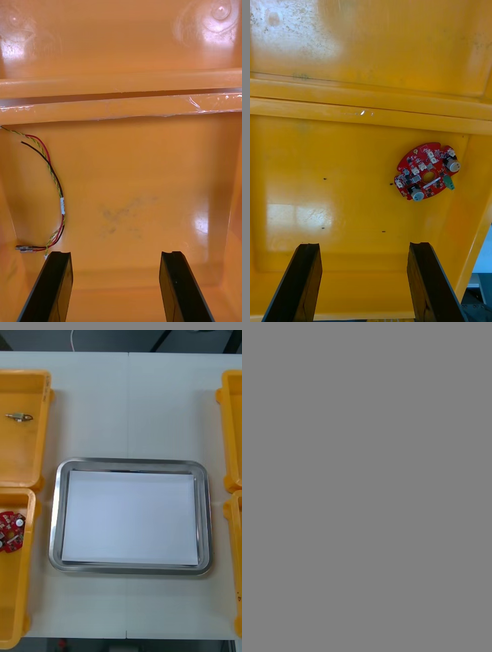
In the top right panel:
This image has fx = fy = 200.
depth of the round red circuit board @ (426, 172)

About 27.3 centimeters

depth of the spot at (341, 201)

About 29.0 centimeters

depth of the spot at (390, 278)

About 34.0 centimeters

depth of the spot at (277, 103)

About 17.6 centimeters

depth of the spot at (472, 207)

About 25.8 centimeters

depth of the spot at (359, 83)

About 23.6 centimeters

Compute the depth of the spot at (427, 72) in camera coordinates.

About 23.8 centimeters

